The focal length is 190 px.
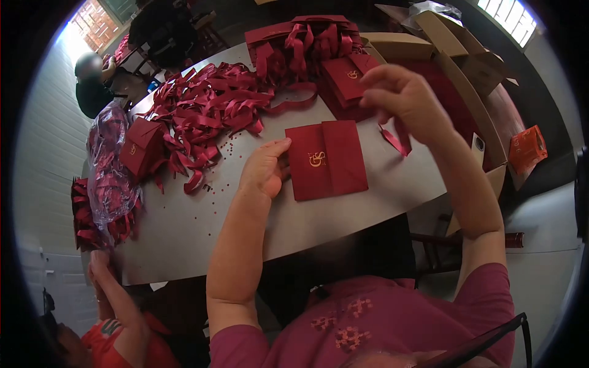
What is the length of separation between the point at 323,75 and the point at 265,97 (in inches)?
5.86

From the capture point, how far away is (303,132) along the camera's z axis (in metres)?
0.337

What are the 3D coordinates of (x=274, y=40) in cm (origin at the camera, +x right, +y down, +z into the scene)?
(-6.0, -34.0, 30.7)

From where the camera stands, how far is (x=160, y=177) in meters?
0.398

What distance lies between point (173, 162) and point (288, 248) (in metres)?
0.342

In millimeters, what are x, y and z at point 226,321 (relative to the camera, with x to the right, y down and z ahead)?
(-119, 201, 232)

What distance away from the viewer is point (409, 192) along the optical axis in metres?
0.331

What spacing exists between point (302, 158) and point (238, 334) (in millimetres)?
318

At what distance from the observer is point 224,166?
15.23 inches

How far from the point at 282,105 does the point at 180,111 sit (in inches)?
11.10

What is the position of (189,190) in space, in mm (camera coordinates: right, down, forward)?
(-256, -10, 374)

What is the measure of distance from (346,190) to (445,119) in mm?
212

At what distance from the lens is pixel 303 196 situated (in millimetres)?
335

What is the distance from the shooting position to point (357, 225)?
33.8 centimetres

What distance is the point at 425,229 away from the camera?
3.254 ft

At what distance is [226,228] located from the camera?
27.5 cm

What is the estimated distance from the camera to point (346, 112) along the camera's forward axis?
14.38 inches
